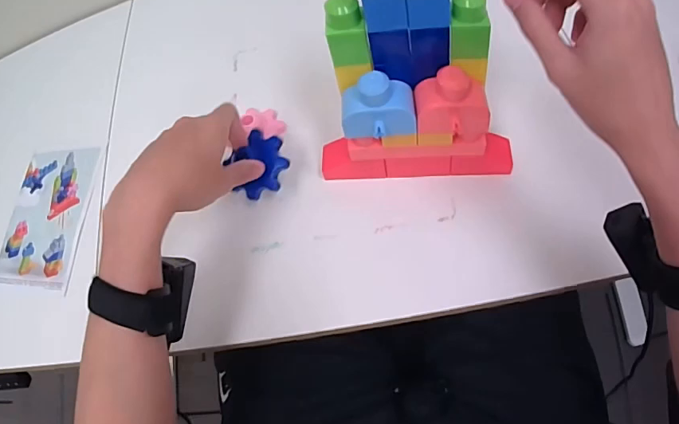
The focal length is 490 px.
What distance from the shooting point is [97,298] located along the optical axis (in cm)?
33.4

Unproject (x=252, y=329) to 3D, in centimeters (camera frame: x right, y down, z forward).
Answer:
(-8.5, 11.5, 46.2)

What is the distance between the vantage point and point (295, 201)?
0.505 meters

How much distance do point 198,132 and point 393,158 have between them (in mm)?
185

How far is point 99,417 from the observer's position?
308 mm

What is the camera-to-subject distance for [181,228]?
51.2cm

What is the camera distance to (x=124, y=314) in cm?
32.8

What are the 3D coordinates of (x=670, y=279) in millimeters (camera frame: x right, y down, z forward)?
(227, 38, 276)

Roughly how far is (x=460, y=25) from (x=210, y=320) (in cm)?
35.7

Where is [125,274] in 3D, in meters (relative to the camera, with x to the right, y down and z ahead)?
(-0.154, 0.043, 0.328)

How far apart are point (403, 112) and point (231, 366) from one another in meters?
0.342

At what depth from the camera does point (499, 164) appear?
476 millimetres

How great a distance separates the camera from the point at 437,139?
0.444 m

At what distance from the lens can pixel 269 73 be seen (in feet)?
1.945

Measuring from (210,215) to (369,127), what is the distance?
205mm

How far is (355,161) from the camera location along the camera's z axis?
1.545 ft
